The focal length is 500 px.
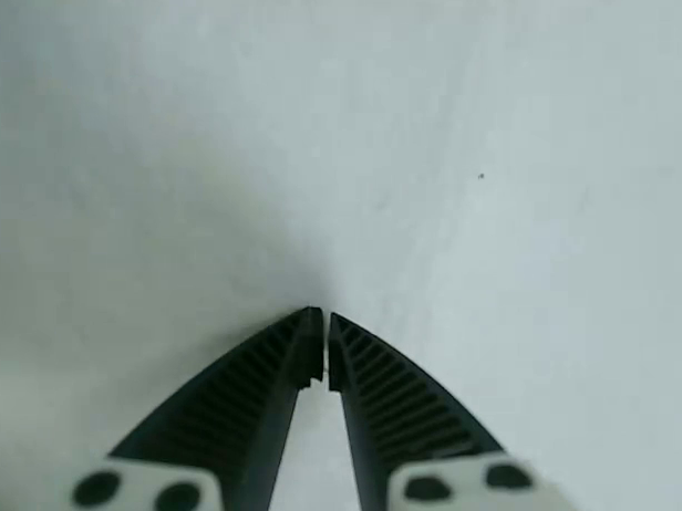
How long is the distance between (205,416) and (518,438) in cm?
9.5

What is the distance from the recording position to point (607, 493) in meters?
0.15

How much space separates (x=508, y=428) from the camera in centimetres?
14.2

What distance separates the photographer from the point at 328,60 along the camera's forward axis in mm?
113

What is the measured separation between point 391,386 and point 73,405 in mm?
75

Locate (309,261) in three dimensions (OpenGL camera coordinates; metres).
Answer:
(-0.008, -0.001, -0.121)

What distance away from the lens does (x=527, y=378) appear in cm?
14.0

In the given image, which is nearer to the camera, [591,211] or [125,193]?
[125,193]

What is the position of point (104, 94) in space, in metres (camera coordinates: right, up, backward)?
(-0.050, 0.034, -0.106)

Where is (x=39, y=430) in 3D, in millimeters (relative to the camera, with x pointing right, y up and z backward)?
(-70, -41, -117)

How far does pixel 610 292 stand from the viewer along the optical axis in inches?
5.51

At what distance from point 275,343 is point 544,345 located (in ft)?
0.25

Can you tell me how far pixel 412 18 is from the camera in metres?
0.12

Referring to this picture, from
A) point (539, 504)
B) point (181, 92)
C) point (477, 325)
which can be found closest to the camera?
point (539, 504)

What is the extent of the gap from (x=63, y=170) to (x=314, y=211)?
0.179 feet

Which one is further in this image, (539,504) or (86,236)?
(86,236)

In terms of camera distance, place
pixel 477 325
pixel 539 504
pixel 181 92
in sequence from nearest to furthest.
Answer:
pixel 539 504 → pixel 181 92 → pixel 477 325

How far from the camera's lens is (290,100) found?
0.372 ft

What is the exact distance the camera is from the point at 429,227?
12.6 cm

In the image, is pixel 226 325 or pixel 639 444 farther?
pixel 639 444

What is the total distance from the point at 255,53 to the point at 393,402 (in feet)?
0.26

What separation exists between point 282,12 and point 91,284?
7.4cm

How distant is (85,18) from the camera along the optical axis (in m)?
0.10
